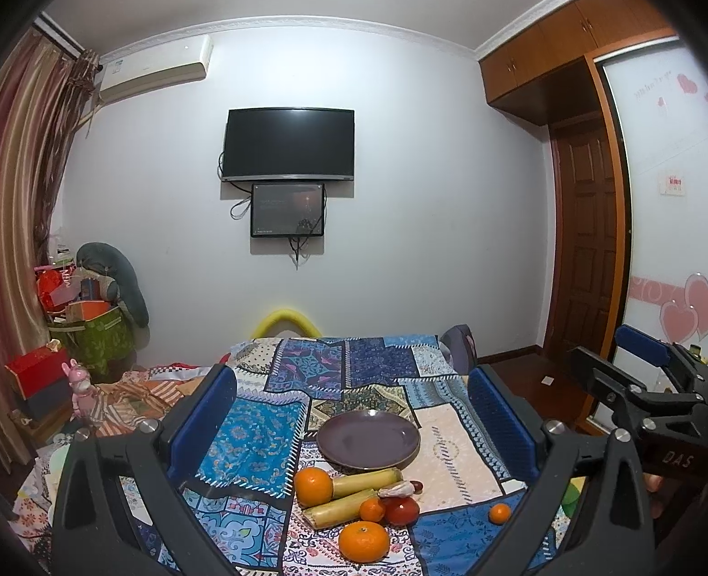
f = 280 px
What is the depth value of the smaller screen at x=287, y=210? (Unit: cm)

140 cm

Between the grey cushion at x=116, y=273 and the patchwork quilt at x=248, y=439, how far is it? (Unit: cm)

138 cm

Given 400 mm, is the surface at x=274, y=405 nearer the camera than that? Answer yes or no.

no

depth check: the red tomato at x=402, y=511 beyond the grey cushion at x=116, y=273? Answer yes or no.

no

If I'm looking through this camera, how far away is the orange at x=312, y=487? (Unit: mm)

316 mm

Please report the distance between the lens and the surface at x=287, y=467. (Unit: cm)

40 cm

